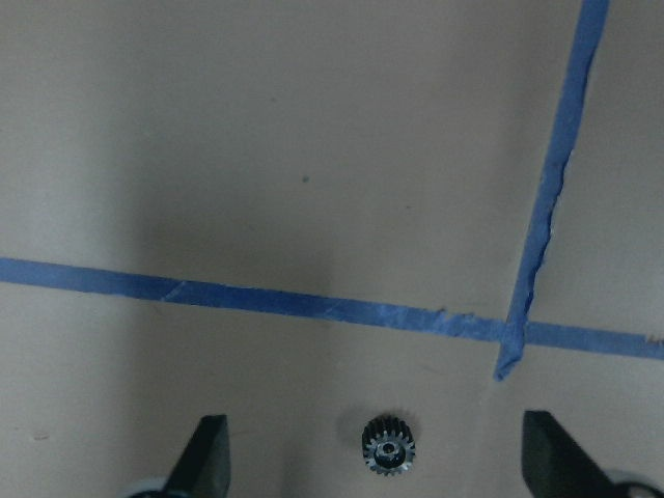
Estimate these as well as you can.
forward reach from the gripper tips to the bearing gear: 1.5 inches.
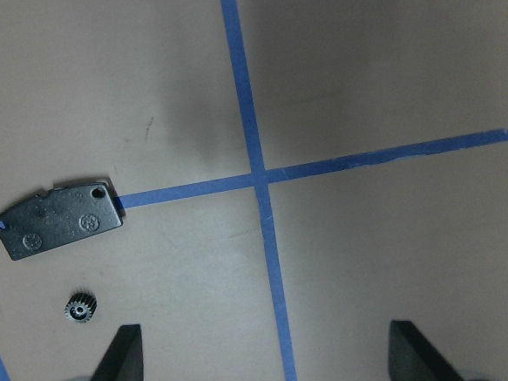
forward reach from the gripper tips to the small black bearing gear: 5.8 inches.
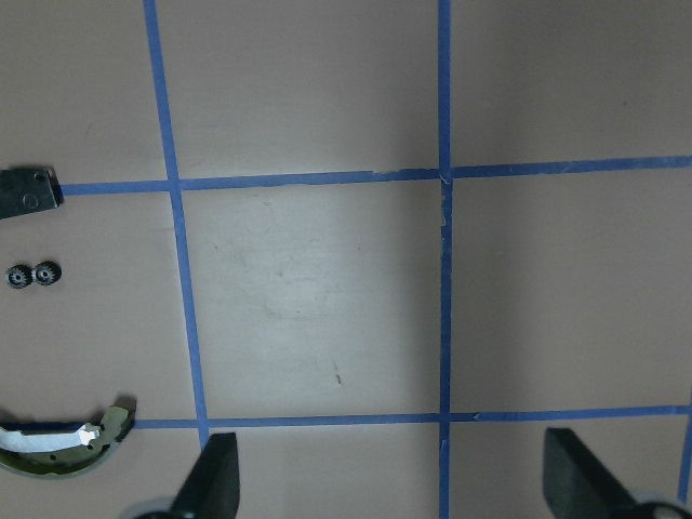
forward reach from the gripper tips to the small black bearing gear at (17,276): 11.9 inches.
